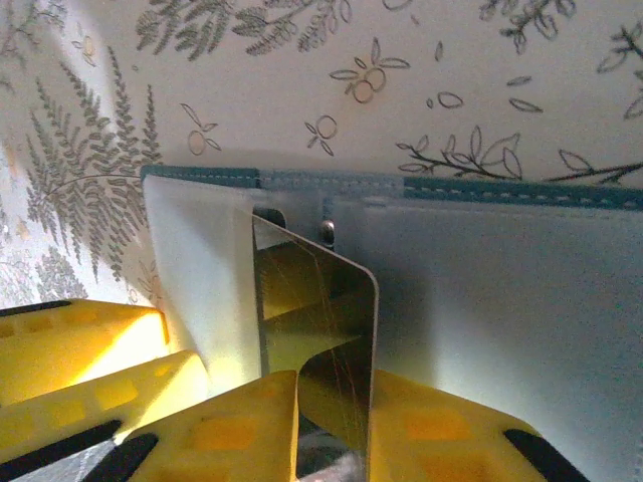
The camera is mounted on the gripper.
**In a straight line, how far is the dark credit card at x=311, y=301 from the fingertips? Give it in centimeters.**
2.1 cm.

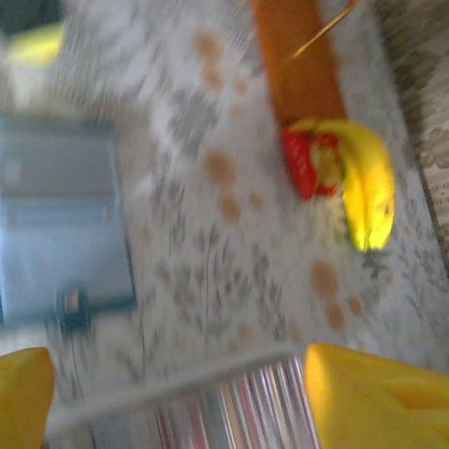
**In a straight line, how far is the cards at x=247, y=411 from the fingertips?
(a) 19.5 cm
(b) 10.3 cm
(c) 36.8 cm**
a

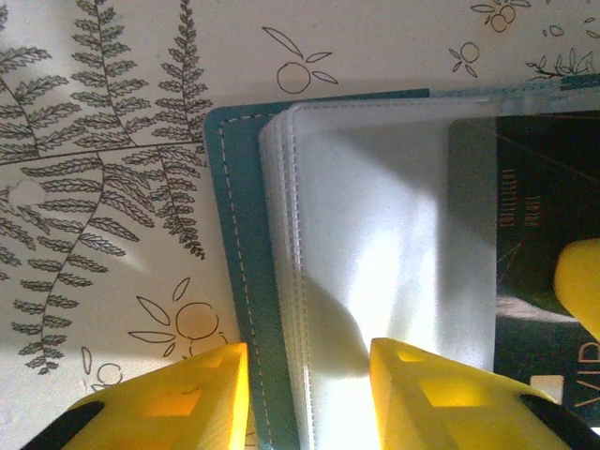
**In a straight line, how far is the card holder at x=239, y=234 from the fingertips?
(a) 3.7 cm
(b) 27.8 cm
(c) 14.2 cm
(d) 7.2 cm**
a

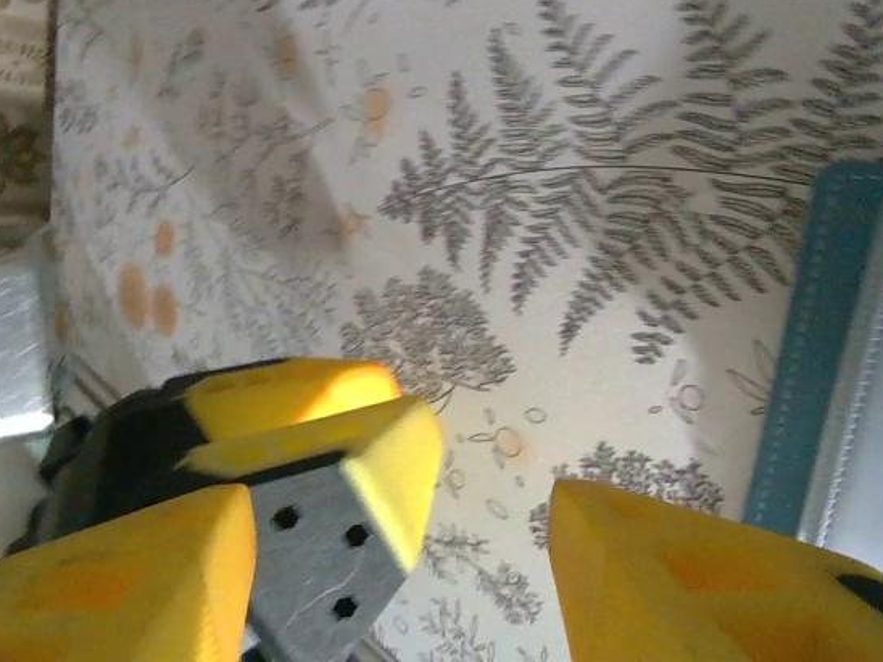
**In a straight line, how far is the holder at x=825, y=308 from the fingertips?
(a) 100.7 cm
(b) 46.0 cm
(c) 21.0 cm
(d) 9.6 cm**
d

